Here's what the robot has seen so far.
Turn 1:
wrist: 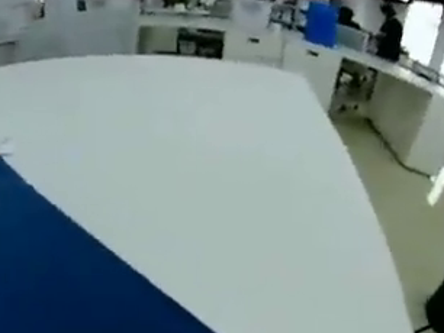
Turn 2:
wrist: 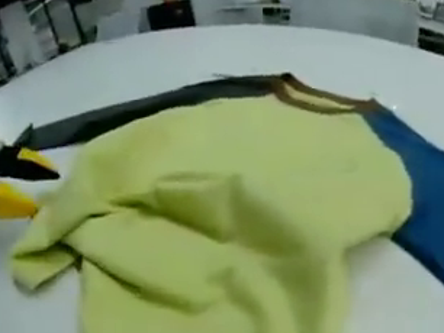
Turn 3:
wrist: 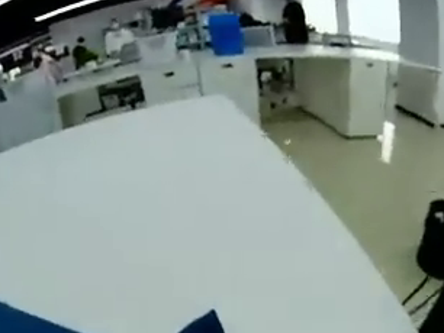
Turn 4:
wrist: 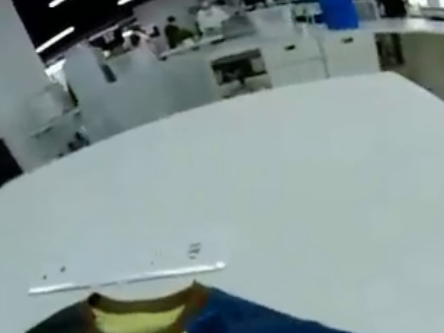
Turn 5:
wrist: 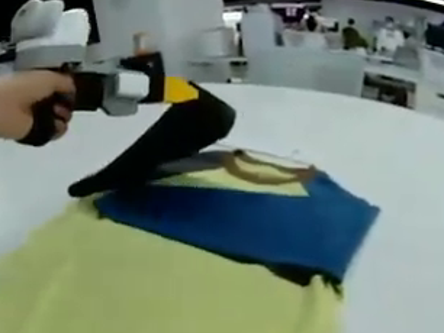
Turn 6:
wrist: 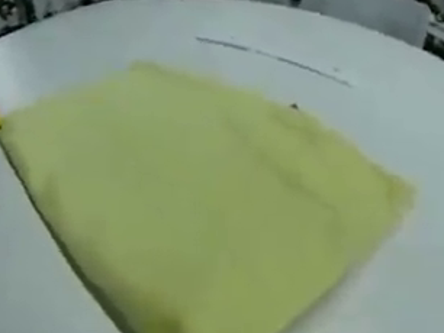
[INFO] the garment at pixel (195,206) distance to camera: 0.6 ft
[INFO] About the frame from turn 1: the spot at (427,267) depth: 4.5 ft
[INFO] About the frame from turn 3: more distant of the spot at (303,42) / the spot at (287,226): the spot at (303,42)
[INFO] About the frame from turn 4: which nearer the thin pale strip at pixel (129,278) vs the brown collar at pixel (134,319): the brown collar
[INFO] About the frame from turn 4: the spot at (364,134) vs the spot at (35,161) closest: the spot at (364,134)
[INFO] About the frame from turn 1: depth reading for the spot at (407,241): 5.0 ft
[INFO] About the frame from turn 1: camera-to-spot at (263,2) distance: 6.3 ft
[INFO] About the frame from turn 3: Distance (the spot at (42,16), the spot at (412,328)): 21.9 ft
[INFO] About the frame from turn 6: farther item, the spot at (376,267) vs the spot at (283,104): the spot at (283,104)
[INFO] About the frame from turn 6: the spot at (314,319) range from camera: 0.4 ft
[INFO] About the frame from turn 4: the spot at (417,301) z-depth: 0.6 ft
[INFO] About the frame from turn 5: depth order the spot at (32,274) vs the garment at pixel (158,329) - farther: the spot at (32,274)
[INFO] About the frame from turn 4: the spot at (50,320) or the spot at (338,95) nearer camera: the spot at (50,320)
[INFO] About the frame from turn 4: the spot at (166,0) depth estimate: 18.3 ft
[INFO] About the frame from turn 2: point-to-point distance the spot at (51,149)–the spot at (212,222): 1.0 ft
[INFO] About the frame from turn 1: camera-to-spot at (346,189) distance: 1.2 ft
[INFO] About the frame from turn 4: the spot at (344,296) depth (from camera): 0.7 ft
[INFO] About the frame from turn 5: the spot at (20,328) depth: 0.6 ft
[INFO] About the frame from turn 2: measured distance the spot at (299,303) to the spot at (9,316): 0.6 ft
